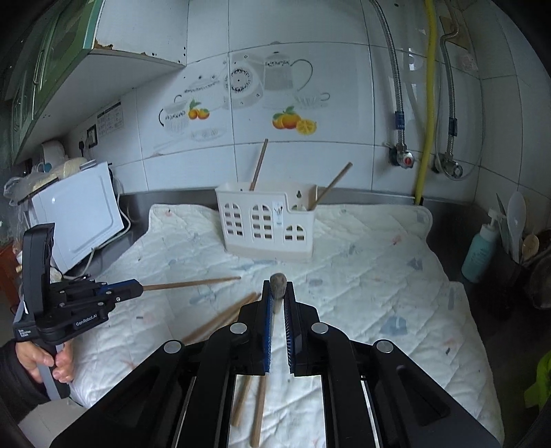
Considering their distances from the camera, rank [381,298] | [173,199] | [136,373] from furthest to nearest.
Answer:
[173,199]
[381,298]
[136,373]

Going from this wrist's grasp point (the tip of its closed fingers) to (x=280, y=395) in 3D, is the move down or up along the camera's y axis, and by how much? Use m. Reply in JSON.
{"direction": "down", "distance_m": 0.142}

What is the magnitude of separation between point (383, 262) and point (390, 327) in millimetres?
172

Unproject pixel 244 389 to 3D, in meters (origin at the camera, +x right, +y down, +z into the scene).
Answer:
(-0.034, 0.177, 0.194)

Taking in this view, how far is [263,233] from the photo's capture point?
0.407 metres

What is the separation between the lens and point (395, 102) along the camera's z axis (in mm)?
346

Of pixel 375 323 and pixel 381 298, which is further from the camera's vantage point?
pixel 381 298

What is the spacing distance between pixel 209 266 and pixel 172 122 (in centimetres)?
40.6

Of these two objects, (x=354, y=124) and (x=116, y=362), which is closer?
(x=116, y=362)

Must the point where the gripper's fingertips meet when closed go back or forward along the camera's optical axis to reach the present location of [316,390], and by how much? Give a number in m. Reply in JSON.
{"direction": "forward", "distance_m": 0.059}

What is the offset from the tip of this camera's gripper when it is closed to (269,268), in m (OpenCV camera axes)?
(-0.011, 0.029, 0.273)

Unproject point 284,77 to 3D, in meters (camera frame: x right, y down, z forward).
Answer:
(0.022, -0.350, 0.378)

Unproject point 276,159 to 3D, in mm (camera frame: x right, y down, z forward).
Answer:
(4, -176, 477)

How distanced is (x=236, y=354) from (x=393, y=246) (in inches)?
18.42

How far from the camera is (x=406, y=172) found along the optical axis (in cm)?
41.4

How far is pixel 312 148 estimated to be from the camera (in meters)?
0.447

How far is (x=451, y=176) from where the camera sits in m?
0.336

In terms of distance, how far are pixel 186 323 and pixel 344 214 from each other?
387mm

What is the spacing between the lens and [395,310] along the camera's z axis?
10.88 inches

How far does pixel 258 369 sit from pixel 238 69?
1.795 feet

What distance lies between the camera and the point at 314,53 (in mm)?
335

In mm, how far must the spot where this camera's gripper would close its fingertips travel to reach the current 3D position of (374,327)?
213

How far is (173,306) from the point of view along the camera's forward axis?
1.026ft

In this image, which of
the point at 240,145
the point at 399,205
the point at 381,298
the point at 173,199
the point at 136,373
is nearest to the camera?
the point at 136,373

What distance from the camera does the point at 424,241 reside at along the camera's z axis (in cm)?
43.9

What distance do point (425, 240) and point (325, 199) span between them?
28.6 centimetres
